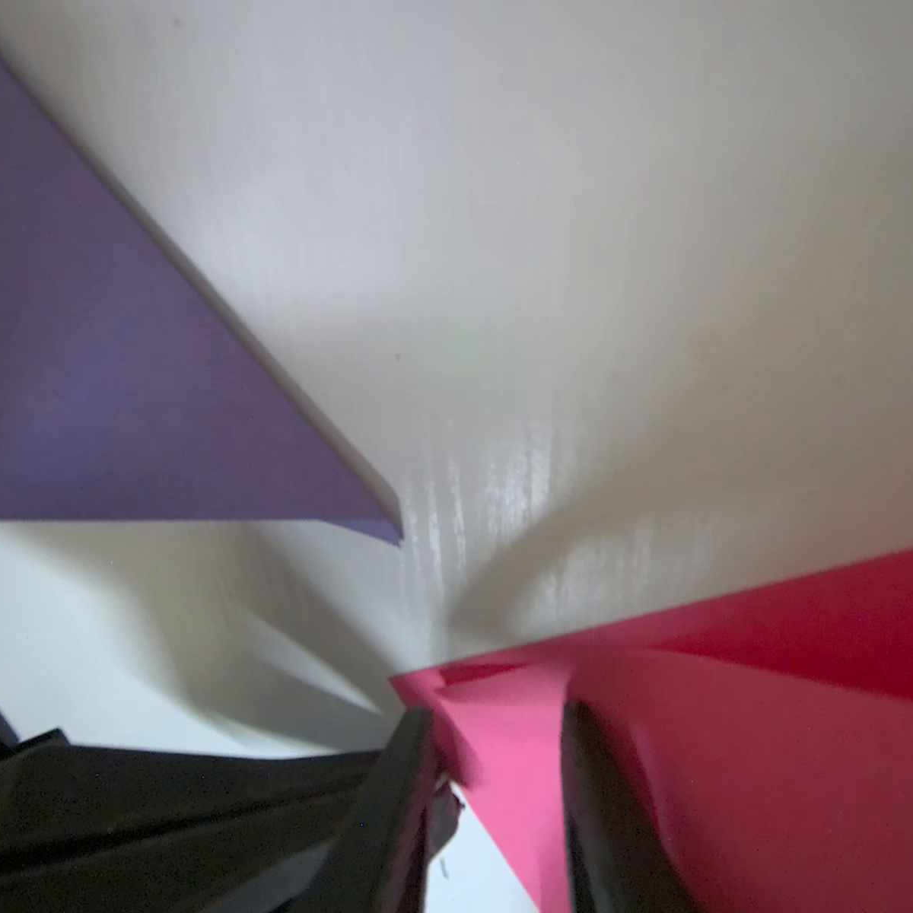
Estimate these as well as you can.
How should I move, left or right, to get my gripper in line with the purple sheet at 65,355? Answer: left
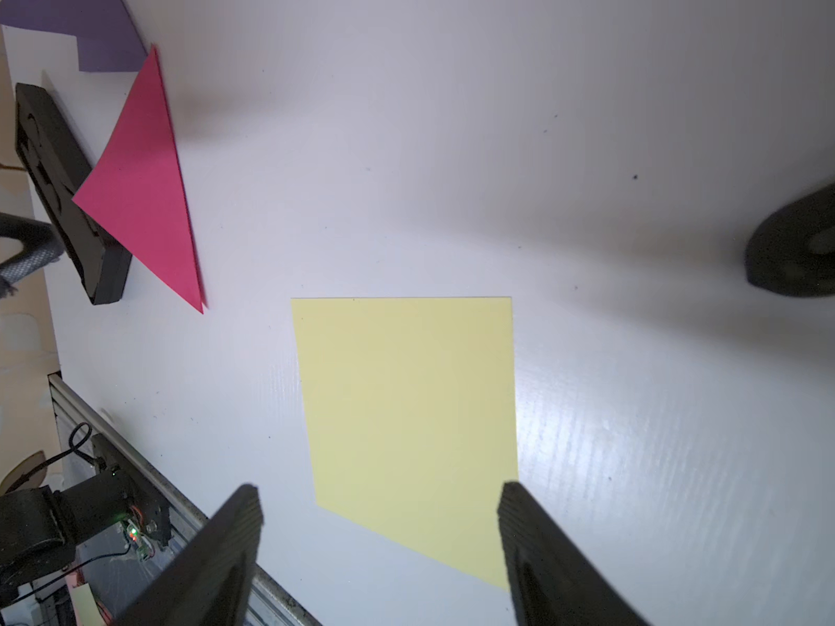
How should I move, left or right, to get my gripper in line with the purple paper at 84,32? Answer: left
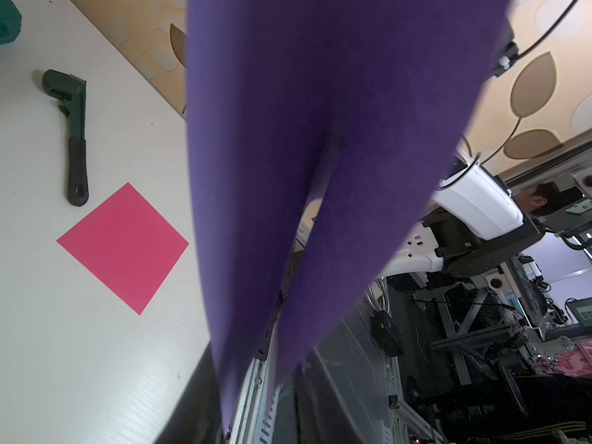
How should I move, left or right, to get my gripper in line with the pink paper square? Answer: left
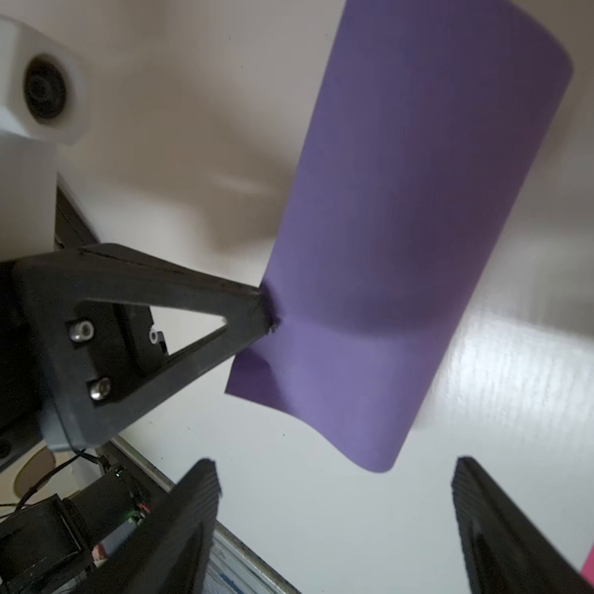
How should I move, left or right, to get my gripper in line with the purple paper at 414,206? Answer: right
